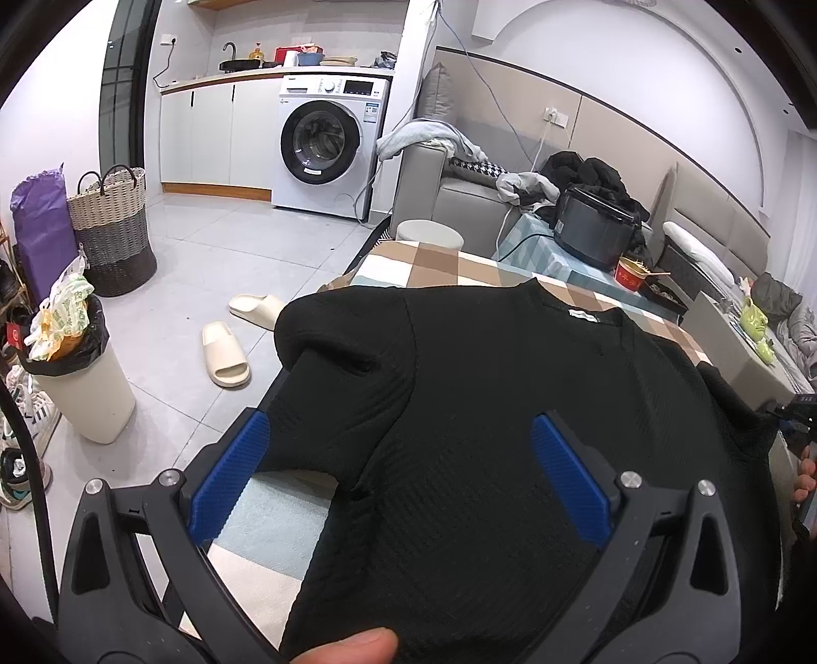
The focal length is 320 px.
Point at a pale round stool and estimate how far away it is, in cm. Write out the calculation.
Pixel: (427, 231)
Opposite edges: (397, 227), (463, 239)
Size in pixels = sqrt((463 - 397)^2 + (239 - 227)^2) = 67 px
Actual size ≈ 28.8 cm
Distance = focal length * actual size / size in pixels = 320 * 28.8 / 67 = 137.6 cm
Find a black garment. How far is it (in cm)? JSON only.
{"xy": [412, 395], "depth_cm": 24.7}
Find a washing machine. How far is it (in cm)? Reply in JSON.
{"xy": [330, 116], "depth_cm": 134.0}
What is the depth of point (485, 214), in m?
1.390
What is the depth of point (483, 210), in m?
1.385
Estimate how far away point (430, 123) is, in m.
1.282
